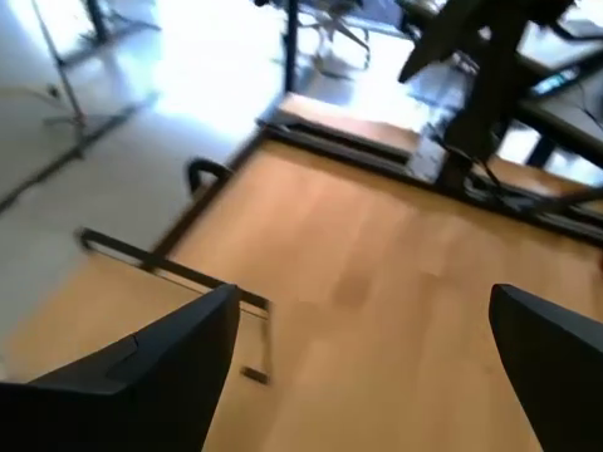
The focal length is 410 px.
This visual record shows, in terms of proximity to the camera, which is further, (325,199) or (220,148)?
(220,148)

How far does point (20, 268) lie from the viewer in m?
1.557

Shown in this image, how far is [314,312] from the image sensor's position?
1.833 ft

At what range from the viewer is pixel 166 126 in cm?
225.8

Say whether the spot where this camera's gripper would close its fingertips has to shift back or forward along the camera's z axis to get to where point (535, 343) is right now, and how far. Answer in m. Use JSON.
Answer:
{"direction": "back", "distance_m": 0.026}

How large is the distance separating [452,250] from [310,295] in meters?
0.253

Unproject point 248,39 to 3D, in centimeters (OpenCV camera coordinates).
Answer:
(-39.4, -138.8, 305.4)

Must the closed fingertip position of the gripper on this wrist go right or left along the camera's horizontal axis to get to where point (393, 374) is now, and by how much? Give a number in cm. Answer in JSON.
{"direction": "right", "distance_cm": 10.1}

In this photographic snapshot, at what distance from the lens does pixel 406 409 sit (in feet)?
1.559

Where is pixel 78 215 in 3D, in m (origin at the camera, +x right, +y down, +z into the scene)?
(-0.943, -0.045, 1.765)

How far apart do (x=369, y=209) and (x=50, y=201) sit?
163.3 centimetres

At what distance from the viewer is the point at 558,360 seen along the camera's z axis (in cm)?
7.5

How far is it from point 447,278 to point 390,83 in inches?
97.97

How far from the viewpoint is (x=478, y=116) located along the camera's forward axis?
62.0 centimetres

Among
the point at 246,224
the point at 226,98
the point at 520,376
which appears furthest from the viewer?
the point at 226,98

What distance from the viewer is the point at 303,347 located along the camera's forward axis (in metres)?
0.523

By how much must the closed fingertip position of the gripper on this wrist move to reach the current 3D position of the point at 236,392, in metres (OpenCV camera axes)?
(-0.092, 0.176, 0.371)

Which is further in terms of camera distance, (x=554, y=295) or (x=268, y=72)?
(x=268, y=72)

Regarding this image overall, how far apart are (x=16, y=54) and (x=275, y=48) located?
1643mm

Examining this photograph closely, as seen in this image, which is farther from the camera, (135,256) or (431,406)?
(431,406)

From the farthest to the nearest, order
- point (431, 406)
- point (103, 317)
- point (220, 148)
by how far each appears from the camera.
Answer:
point (220, 148)
point (431, 406)
point (103, 317)

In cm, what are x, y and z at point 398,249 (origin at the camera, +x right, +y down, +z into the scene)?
(15.7, 3.7, 64.5)

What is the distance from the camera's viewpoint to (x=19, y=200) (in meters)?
1.799

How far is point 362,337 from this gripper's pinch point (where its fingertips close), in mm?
452

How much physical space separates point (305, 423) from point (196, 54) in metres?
2.858

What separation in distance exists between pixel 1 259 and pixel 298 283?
58.97 inches

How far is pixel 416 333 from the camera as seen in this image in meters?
0.546
